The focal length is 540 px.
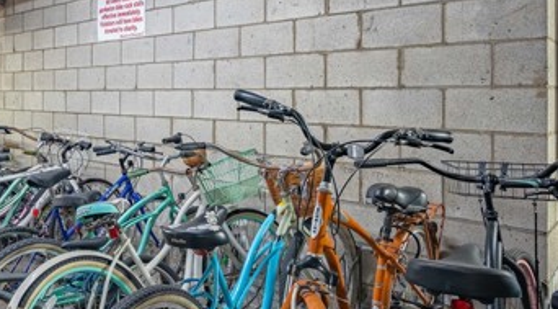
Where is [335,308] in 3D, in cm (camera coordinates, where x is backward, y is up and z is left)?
(-181, -50, -18)

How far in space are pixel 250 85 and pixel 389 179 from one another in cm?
100

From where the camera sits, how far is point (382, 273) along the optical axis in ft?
6.77

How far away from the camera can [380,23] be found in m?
2.74

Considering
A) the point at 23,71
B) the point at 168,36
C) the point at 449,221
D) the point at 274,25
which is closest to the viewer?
the point at 449,221

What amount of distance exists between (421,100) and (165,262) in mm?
1401

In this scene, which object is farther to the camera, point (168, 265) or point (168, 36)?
point (168, 36)

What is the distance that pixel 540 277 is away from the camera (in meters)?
2.46

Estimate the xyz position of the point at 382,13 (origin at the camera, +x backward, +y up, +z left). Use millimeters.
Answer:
(-2733, 687, -496)

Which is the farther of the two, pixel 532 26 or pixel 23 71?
pixel 23 71

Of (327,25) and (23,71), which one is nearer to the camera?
(327,25)

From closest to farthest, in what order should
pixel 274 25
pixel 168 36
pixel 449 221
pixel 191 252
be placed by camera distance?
pixel 191 252
pixel 449 221
pixel 274 25
pixel 168 36

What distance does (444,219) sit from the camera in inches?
102

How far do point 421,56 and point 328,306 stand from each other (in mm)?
1420

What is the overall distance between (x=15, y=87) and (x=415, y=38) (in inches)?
159

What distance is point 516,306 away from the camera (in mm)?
2363

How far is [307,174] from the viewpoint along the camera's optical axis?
1.88 m

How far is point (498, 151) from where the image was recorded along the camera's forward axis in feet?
8.09

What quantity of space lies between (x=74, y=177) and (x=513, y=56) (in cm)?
253

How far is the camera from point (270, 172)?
2.19 meters

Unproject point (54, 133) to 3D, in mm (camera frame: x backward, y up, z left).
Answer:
(-4092, 167, 1771)

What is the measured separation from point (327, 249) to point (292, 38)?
1.58m

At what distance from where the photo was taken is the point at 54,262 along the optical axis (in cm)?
175
